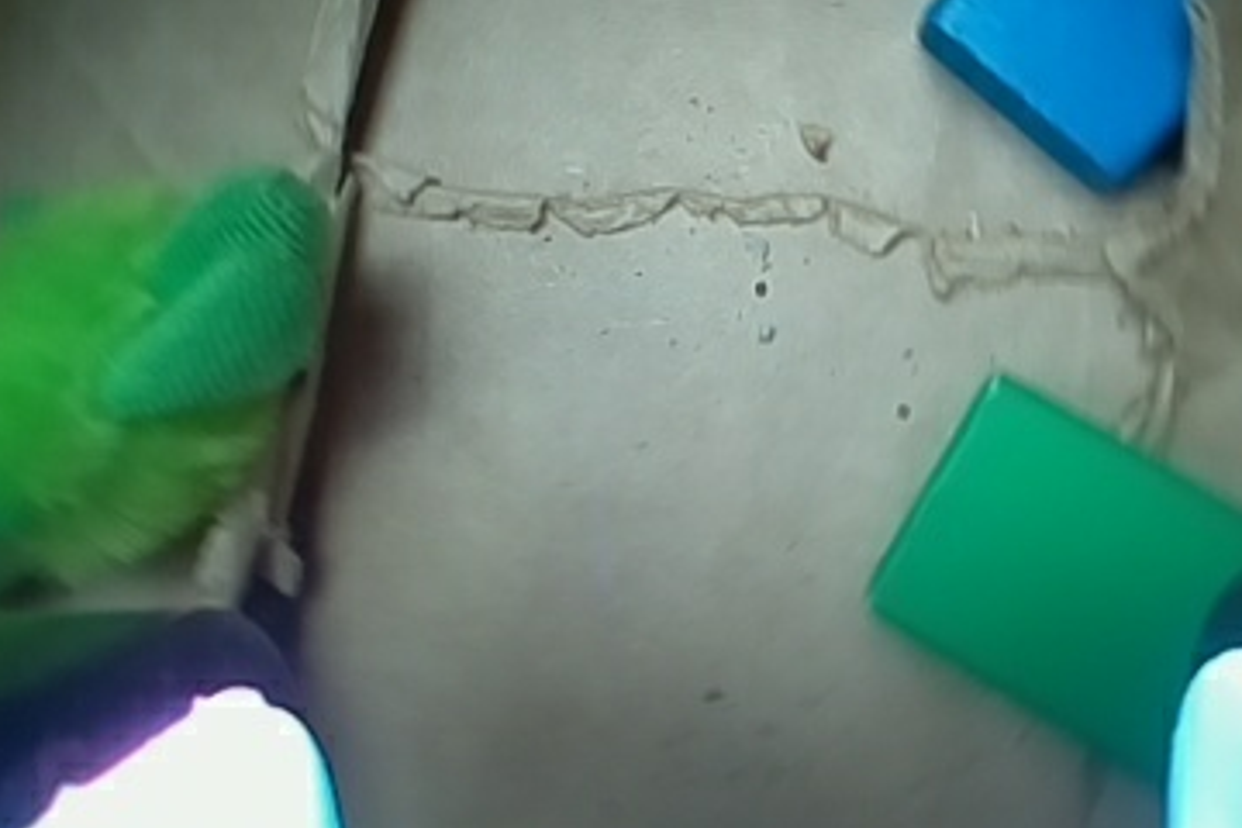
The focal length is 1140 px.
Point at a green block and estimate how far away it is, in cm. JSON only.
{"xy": [1060, 560], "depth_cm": 11.7}
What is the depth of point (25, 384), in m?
0.113
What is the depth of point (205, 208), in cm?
11.6
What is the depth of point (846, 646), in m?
0.136
